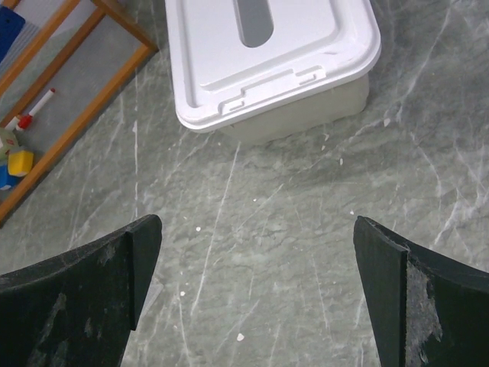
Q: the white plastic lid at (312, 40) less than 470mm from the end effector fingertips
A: Yep.
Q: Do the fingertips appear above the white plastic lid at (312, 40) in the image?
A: Nope.
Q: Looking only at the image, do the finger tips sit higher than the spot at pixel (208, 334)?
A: Yep.
